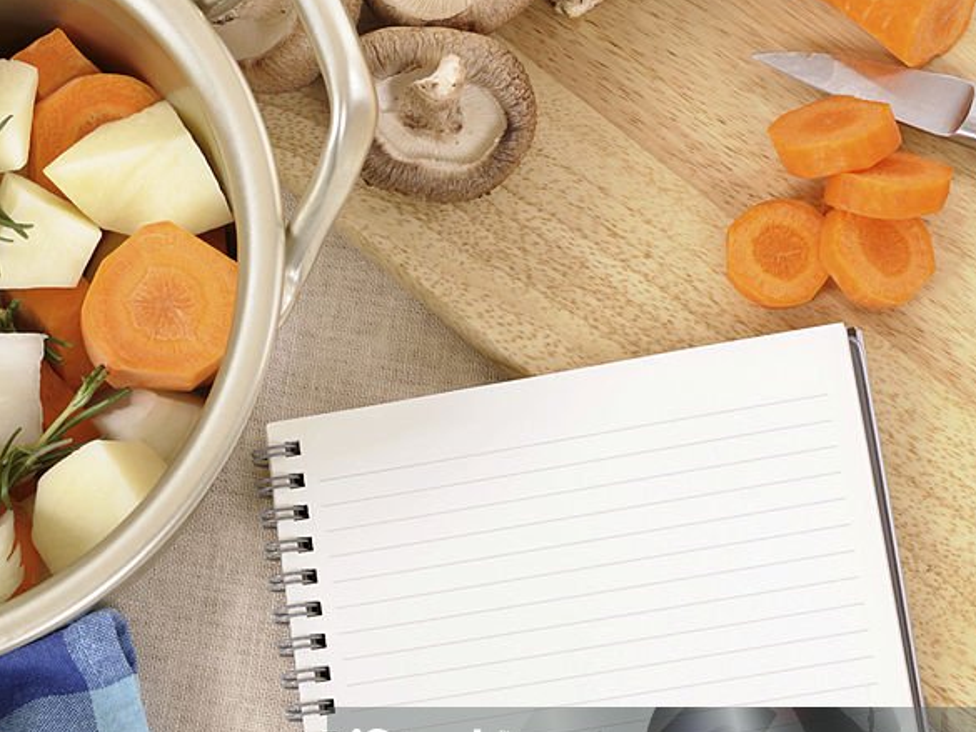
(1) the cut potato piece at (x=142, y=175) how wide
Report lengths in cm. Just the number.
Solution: 3.1
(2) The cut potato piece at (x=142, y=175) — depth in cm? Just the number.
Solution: 47.2
